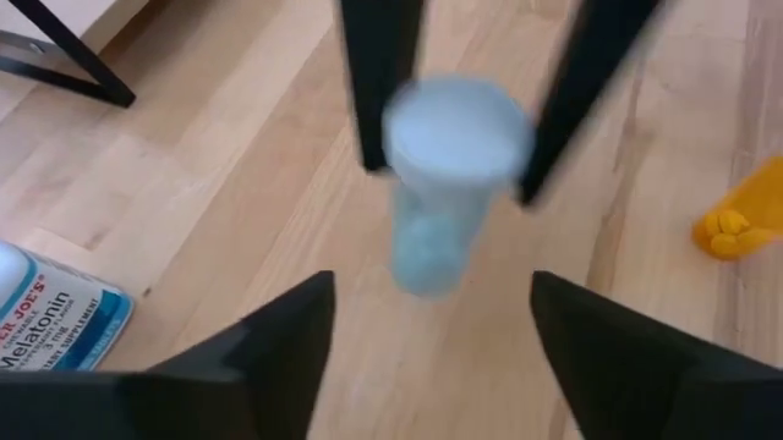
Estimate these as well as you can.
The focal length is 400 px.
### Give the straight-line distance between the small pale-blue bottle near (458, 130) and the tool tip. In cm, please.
5.3

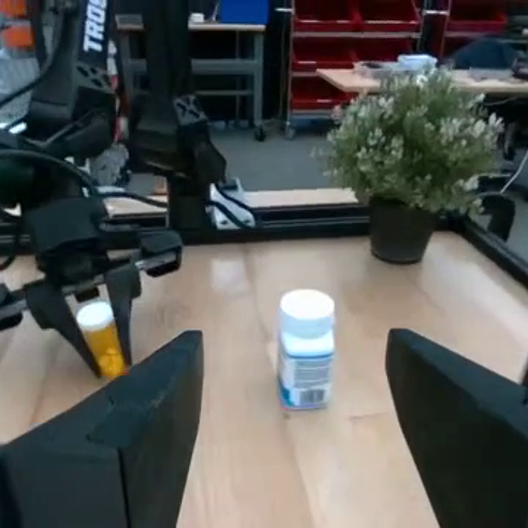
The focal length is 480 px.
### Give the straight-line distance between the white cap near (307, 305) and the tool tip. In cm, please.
23.7

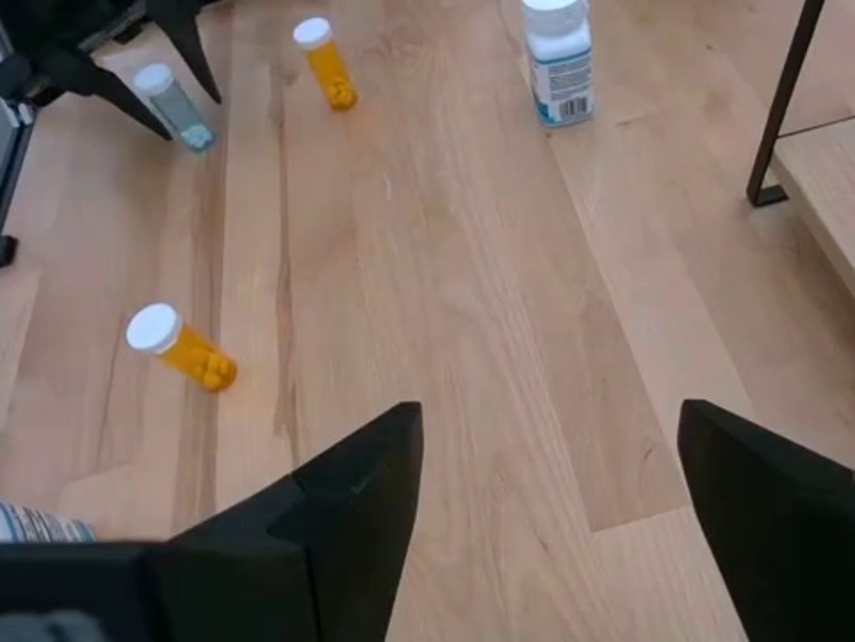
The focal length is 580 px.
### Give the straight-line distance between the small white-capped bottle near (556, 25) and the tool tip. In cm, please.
30.3

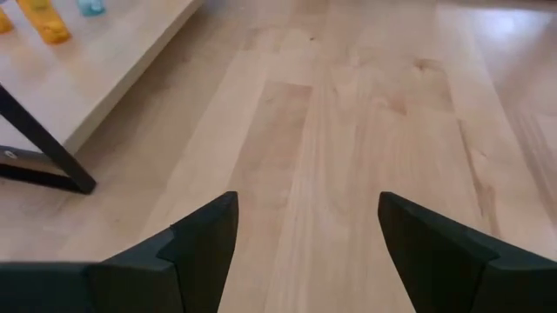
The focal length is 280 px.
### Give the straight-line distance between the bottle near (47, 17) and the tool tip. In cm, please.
29.0

